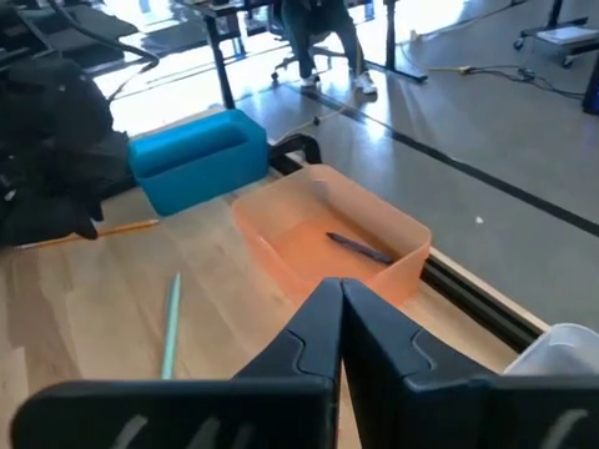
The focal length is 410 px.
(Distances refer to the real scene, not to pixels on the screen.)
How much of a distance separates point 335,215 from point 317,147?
0.534 ft

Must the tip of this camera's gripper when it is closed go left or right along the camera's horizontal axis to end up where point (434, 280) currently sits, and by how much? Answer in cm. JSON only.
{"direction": "right", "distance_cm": 12.1}

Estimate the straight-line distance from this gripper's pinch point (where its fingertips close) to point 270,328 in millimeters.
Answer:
296

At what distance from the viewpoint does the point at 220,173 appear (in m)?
0.563

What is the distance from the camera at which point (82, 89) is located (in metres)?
0.367

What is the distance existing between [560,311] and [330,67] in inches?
105.01

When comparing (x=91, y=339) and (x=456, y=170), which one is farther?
(x=456, y=170)

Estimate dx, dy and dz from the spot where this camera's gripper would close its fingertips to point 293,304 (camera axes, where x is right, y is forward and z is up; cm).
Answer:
(-1.8, 30.2, -6.3)

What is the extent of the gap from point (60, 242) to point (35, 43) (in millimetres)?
270

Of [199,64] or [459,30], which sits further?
[459,30]

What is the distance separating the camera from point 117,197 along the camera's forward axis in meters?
0.615

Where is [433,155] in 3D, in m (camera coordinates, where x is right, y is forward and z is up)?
(0.742, 2.221, 0.383)

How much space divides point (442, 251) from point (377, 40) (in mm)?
2603

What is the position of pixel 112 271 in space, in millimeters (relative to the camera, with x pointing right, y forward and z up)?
(-223, 485, -56)

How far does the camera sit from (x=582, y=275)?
1.450 metres

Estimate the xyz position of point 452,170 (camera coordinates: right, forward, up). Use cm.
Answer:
(79.6, 208.9, 28.3)

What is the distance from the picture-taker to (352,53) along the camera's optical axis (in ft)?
9.943

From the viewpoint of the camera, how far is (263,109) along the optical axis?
9.893 ft

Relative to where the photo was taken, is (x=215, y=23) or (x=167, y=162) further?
(x=215, y=23)

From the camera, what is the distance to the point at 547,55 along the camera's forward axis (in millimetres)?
3066

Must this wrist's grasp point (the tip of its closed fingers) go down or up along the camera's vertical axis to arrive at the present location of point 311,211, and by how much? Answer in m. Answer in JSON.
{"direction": "up", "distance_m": 0.035}

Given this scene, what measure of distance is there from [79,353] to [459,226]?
1633 millimetres

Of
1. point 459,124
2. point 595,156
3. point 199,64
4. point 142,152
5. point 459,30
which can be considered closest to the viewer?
point 142,152

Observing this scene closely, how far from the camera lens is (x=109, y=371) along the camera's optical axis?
1.232 ft

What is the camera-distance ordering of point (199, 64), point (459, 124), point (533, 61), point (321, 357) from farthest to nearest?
point (199, 64), point (533, 61), point (459, 124), point (321, 357)

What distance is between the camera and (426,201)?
6.283ft

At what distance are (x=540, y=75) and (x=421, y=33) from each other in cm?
135.4
